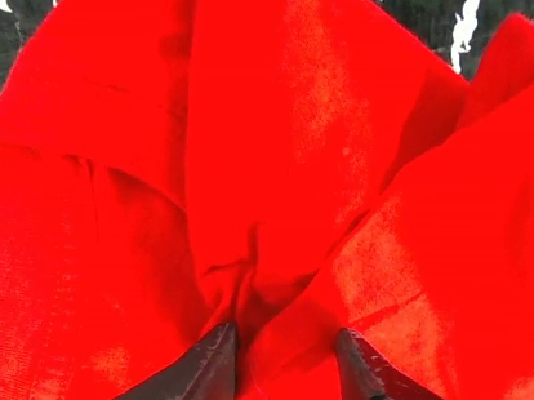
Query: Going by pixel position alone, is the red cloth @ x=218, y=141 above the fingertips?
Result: yes
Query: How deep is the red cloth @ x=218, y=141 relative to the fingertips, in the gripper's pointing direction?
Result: 2.3 centimetres
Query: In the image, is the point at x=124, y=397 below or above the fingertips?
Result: below
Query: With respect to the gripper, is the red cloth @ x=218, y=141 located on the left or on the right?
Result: left
